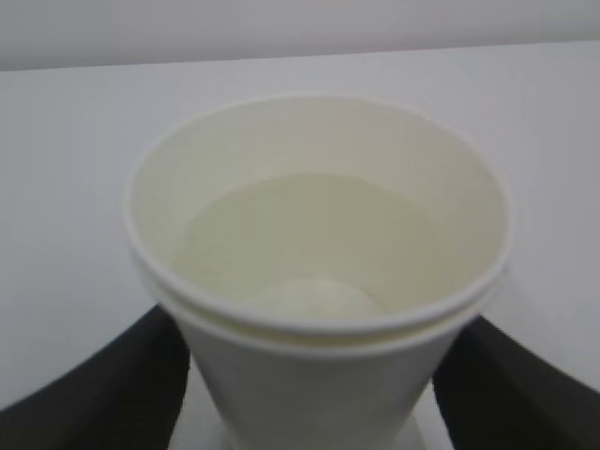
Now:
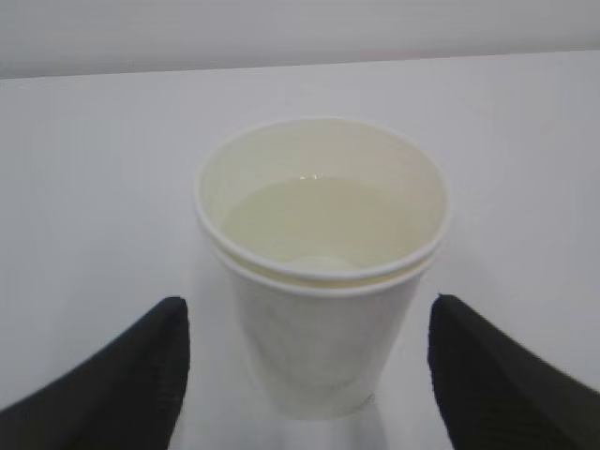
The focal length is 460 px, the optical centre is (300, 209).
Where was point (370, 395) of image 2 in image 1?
out of view
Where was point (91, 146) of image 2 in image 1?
[51, 148]
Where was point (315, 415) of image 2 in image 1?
out of view
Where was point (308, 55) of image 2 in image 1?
[303, 47]
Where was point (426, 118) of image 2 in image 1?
[437, 114]
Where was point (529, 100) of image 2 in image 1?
[551, 94]
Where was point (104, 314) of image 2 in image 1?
[44, 357]
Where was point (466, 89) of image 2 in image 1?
[480, 82]
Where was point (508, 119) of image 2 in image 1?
[530, 115]
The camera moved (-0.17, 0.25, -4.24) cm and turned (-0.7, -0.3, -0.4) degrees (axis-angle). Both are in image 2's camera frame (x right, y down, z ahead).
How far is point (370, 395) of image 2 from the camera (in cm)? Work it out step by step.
Same point in image 1: out of view, so can't triangulate
Depth ≈ 17.5 cm
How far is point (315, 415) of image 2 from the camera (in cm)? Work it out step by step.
Same point in image 1: out of view, so can't triangulate
Depth ≈ 16.7 cm
